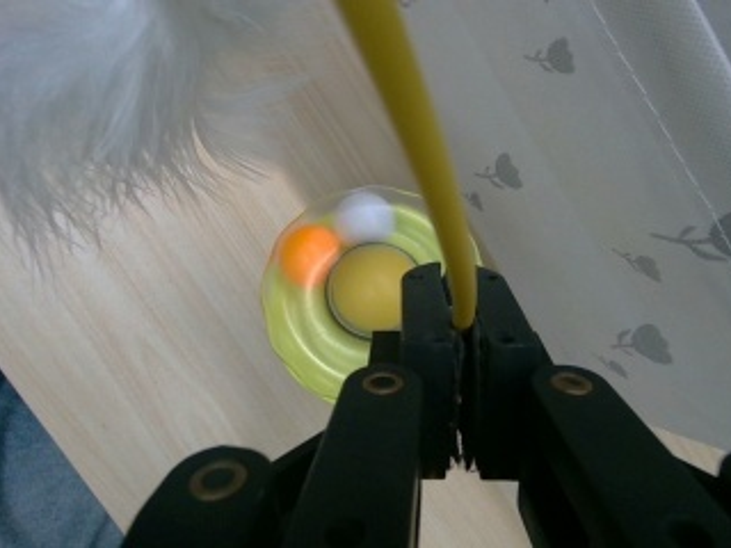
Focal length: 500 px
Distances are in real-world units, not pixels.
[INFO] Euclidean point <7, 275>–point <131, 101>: 11.4 centimeters
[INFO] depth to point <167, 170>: 29.0 centimeters
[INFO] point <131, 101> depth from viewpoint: 28.6 centimeters
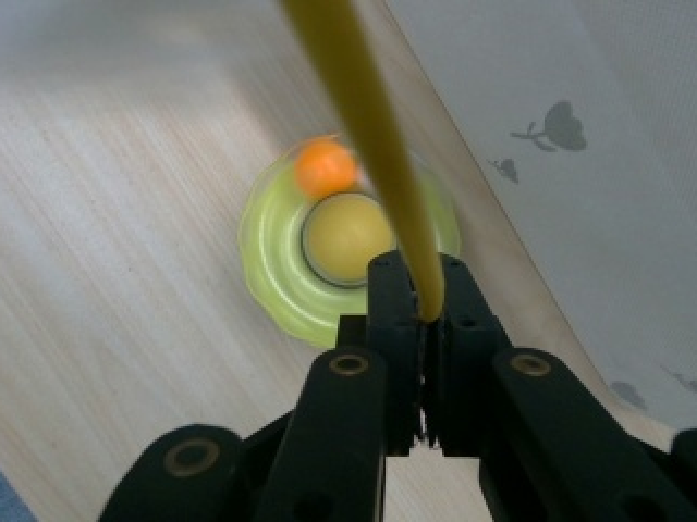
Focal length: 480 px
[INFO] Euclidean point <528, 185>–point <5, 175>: 23.2 centimeters
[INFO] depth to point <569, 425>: 5.9 centimeters
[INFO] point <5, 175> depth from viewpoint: 21.8 centimeters
